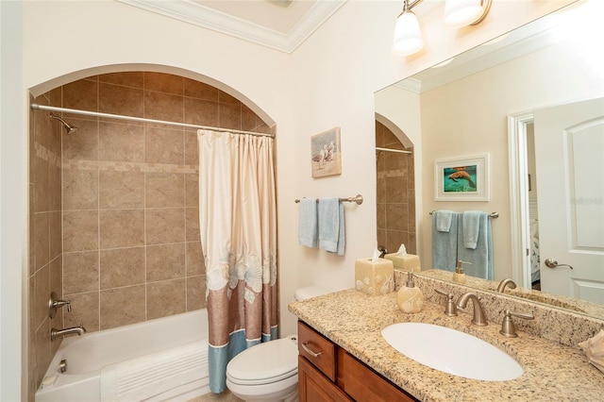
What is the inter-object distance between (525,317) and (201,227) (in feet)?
5.52

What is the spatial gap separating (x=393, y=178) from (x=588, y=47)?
2.57 ft

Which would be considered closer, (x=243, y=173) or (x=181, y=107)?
(x=243, y=173)

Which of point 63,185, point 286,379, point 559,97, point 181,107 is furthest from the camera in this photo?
point 181,107

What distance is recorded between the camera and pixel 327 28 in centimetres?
178

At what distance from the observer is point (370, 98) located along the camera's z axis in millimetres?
1473

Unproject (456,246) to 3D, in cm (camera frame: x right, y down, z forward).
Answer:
(68, 20, 116)

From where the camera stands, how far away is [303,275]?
2066 mm

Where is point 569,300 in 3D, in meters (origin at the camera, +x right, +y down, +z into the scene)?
(0.86, 0.32, 0.85)

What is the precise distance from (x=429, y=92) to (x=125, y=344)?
2933 mm

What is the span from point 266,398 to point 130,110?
257cm

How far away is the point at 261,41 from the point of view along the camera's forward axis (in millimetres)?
2061

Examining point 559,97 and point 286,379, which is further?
point 286,379

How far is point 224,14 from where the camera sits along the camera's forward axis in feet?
6.04

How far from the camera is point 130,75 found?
7.99ft

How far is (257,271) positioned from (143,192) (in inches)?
56.1

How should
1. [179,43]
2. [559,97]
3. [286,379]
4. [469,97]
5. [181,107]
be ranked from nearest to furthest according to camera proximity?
1. [559,97]
2. [469,97]
3. [286,379]
4. [179,43]
5. [181,107]

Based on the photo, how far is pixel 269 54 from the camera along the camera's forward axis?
2117 mm

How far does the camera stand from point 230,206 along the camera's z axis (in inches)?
72.0

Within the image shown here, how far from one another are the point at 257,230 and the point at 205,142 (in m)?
0.71

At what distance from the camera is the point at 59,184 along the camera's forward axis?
211 cm

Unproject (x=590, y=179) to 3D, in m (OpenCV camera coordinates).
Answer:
(0.87, -0.06, 0.79)

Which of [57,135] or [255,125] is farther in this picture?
[255,125]
